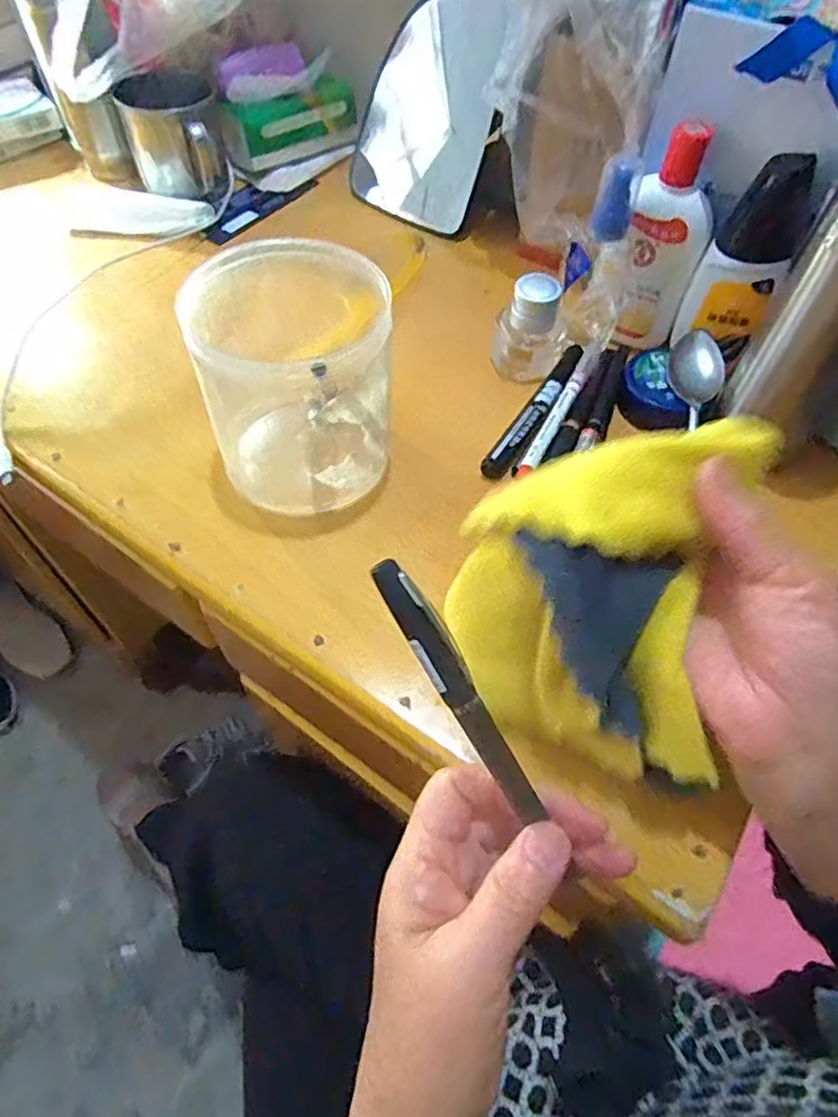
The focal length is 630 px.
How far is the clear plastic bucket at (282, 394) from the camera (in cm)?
38.7
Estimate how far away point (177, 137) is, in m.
0.53
